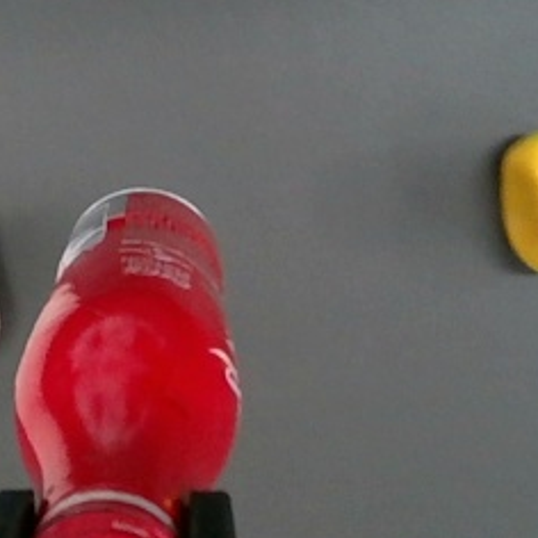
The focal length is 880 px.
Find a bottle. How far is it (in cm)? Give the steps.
Position in the image: (126, 377)
Opposite edges: (21, 454), (229, 454)
Span in the image = 229 - 21 = 208 px
Physical span: about 4.2 cm
Distance from the camera = focal length * physical span / span in the image = 880 * 4.2 / 208 = 17.8 cm
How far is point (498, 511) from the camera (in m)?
0.562
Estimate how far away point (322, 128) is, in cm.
49.0
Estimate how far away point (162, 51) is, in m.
0.477
